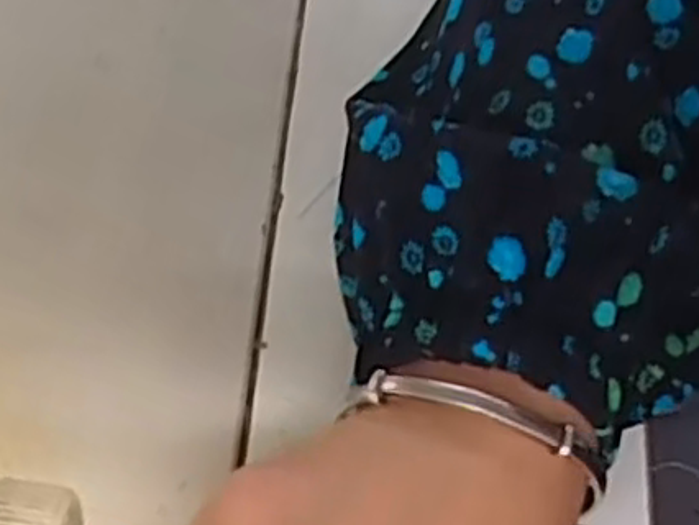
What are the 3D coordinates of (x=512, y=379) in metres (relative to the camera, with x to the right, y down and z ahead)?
(0.037, 0.026, 0.234)

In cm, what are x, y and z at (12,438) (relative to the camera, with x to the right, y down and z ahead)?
(-9.3, 4.9, 27.9)

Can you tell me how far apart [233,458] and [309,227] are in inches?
2.97

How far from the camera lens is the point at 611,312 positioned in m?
0.245

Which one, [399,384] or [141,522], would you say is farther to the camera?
[141,522]

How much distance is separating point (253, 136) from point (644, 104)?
0.413ft

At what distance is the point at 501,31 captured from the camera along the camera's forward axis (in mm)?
285

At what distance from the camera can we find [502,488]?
0.228 m

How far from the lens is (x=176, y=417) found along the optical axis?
0.945 feet

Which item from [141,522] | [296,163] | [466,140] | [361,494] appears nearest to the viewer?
[361,494]

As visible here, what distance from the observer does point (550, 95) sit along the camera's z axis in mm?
269

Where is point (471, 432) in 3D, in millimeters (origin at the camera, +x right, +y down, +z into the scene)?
(27, 38, 232)

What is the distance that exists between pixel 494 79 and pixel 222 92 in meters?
0.102

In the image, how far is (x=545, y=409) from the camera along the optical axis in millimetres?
235

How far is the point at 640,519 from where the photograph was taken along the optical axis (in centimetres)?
28.3

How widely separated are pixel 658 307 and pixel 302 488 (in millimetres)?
101

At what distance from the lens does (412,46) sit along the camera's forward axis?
1.133 feet

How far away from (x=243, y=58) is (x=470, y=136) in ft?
0.410

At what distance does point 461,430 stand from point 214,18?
18.5cm

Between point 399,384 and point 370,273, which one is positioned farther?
point 370,273

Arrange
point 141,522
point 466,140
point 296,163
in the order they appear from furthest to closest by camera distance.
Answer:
1. point 296,163
2. point 141,522
3. point 466,140

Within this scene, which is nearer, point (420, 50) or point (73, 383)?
point (73, 383)

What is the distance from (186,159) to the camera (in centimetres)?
32.6
